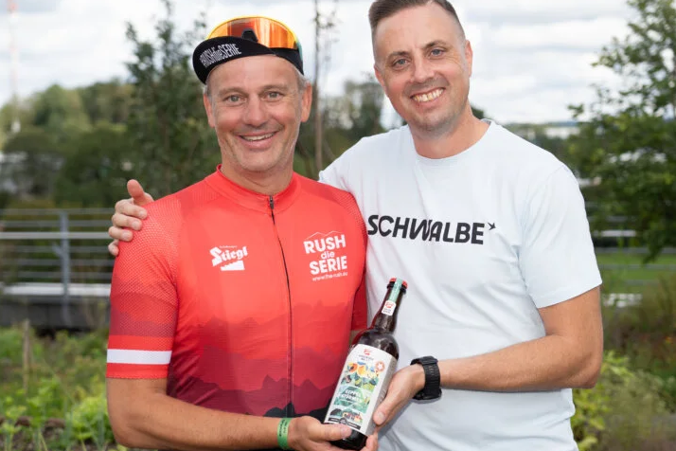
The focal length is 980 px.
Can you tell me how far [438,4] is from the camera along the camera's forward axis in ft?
9.79

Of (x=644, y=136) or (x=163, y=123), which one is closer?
(x=163, y=123)

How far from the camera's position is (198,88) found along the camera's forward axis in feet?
30.9

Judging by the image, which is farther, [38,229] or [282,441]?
[38,229]

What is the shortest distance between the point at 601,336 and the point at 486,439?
1.49 feet

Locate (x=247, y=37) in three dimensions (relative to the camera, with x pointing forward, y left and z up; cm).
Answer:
(285, 26, 55)

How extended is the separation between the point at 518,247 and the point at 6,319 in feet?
48.5

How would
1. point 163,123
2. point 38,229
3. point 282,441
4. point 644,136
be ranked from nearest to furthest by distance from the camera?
point 282,441
point 163,123
point 644,136
point 38,229

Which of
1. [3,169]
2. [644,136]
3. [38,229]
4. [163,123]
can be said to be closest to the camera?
[163,123]

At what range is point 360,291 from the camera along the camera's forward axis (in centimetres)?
304

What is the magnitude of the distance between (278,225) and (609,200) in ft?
30.3

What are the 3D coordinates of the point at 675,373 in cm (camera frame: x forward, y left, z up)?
(922, -323, -142)

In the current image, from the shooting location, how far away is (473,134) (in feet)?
9.75

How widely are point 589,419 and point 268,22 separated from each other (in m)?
4.08

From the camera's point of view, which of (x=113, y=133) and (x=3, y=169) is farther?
(x=3, y=169)

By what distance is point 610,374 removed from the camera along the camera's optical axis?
806 centimetres

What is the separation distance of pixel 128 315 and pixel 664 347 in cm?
787

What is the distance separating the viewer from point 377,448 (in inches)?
106

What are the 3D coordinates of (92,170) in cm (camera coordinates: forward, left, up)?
(2542, 633, 143)

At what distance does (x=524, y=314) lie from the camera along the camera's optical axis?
284 cm

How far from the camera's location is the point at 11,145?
3161cm

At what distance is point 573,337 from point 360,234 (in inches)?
28.7

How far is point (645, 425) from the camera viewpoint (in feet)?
23.0
